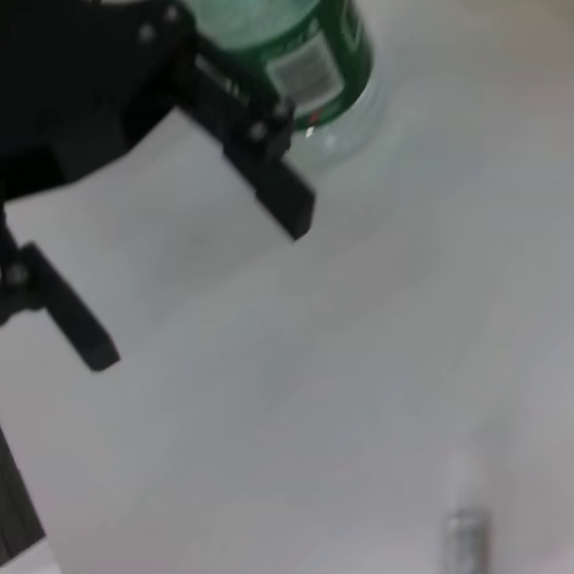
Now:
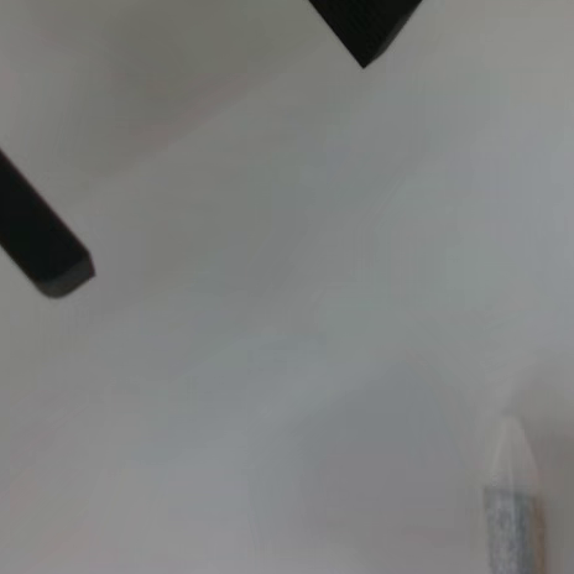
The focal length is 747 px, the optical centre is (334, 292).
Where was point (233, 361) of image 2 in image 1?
[290, 432]
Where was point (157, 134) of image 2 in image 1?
[242, 276]
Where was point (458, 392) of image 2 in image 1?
[455, 451]
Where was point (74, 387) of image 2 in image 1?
[181, 454]
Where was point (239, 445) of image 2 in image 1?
[294, 495]
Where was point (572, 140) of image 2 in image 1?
[533, 264]
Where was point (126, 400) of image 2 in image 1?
[216, 462]
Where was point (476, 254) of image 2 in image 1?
[466, 348]
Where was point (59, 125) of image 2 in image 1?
[179, 274]
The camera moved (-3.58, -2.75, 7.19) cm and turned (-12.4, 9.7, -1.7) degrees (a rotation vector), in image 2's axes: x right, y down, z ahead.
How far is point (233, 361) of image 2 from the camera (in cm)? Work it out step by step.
In image 1: (290, 432)
Lens distortion: small
Corrected for the turn = (290, 432) rotated by (12.4, -9.7, 1.7) degrees = (160, 267)
Shift in y = 267 - 361 = -94 px
Pixels from centre = 267 - 292 = -25 px
Depth = (focal length × move down - pixels from centre × move ahead) / shift = (747 × (-2.75) - (-25) × 7.19) / (-94) = (-2054.25 - (-179.75)) / (-94) = -1874.5 / (-94) = 19.9 cm
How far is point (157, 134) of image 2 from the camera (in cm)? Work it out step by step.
In image 1: (242, 276)
Lens distortion: small
Corrected for the turn = (242, 276) rotated by (12.4, -9.7, 1.7) degrees = (107, 102)
Shift in x = 107 - 157 = -50 px
Pixels from centre = 107 - 334 = -227 px
Depth = (focal length × move right - pixels from centre × move ahead) / shift = (747 × (-3.58) - (-227) × 7.19) / (-50) = (-2674.26 - (-1632.13)) / (-50) = -1042.13 / (-50) = 20.8 cm
